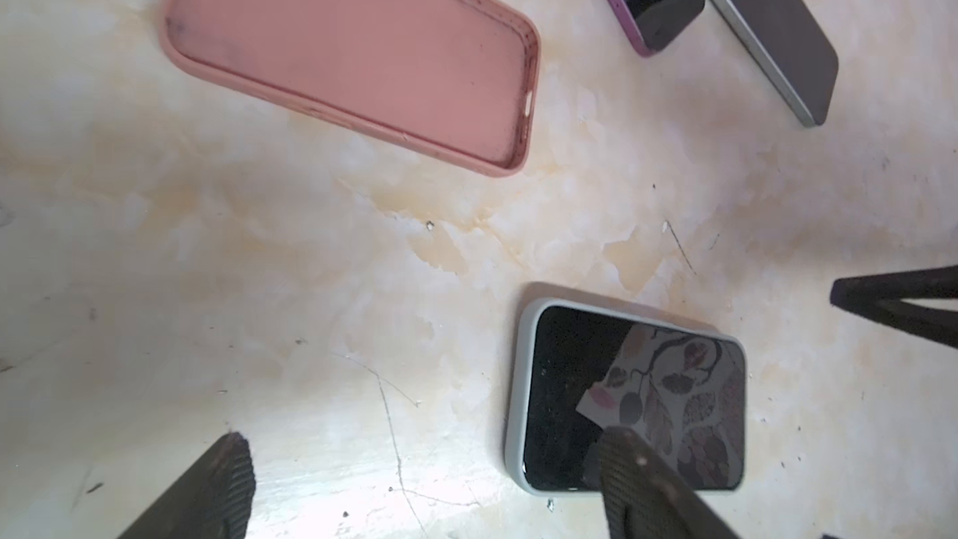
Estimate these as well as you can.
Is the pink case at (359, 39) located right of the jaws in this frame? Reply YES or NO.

NO.

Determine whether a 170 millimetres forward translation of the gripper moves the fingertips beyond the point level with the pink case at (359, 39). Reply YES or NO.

YES.

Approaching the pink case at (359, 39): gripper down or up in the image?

Up.

